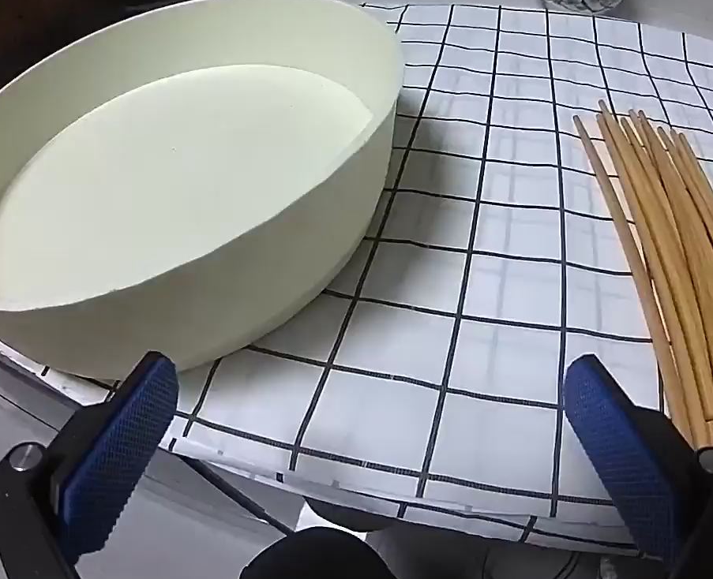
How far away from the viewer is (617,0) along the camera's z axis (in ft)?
1.238

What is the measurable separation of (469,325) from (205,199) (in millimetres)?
146

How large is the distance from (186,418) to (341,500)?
0.070m

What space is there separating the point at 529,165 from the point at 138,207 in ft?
0.746

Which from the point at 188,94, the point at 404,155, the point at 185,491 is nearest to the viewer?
the point at 404,155

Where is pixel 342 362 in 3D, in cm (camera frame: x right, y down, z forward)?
(-0.6, 3.0, 19.8)

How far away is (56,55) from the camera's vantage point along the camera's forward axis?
0.279 metres

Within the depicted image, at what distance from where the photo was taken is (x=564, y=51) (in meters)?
0.357

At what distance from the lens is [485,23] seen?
388 millimetres

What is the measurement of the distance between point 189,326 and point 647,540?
0.482ft

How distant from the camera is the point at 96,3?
32.3 centimetres

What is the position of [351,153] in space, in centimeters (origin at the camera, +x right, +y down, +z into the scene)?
(-0.2, -4.6, 16.0)

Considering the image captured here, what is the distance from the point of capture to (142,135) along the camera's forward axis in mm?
289

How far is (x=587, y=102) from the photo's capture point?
1.016ft

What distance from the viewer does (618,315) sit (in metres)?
0.199

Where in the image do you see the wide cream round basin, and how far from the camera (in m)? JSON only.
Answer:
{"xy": [151, 182], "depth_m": 0.254}

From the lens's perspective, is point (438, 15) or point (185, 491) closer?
point (438, 15)

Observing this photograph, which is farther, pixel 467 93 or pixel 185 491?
pixel 185 491
